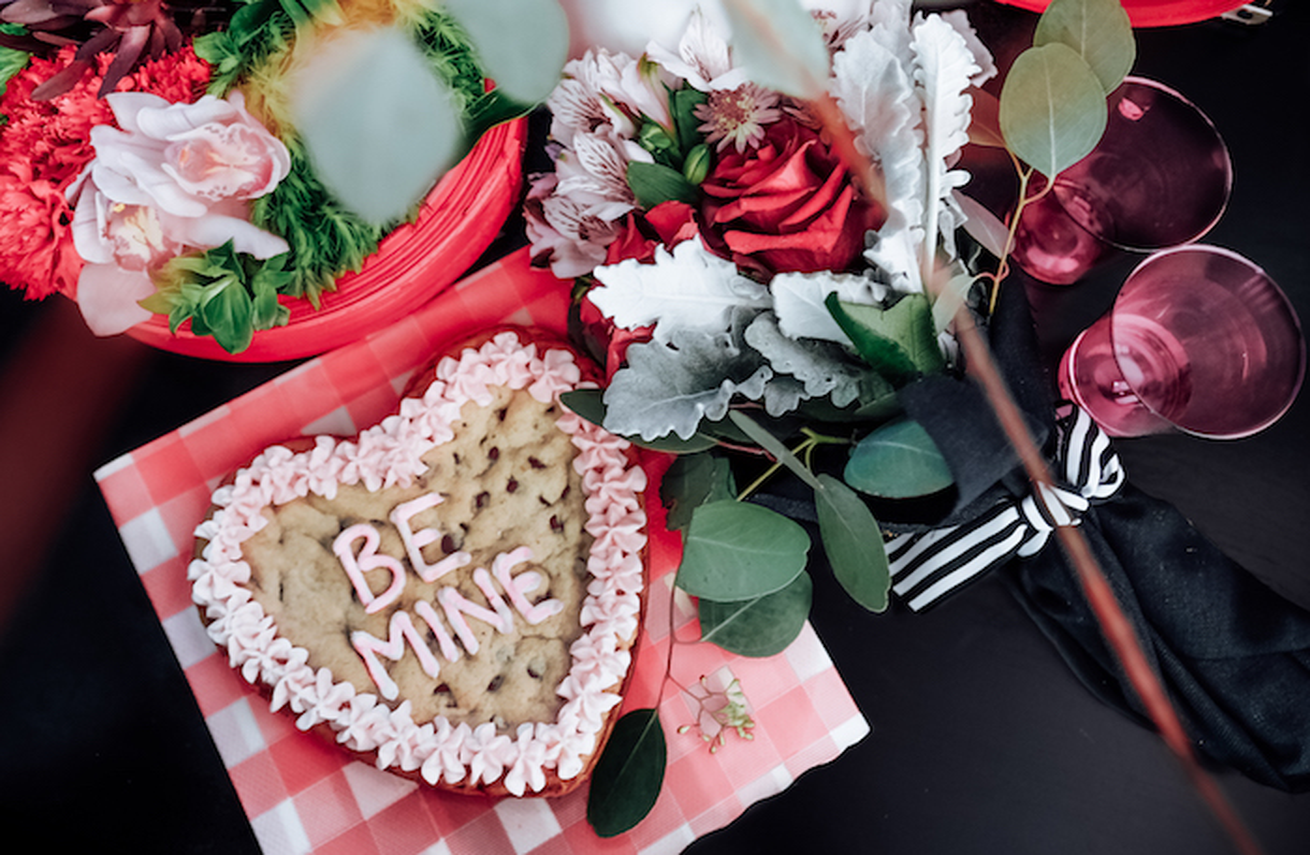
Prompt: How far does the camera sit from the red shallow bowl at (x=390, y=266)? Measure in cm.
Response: About 49.4 cm.

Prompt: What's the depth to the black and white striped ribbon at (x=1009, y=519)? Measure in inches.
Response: Approximately 18.9 in.

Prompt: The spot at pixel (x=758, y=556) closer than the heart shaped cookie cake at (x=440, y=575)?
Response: Yes

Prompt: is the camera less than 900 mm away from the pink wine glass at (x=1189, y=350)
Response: Yes

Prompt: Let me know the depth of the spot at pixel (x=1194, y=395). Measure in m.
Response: The depth is 0.518 m.

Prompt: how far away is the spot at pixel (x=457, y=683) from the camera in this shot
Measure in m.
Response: Around 0.520 m.

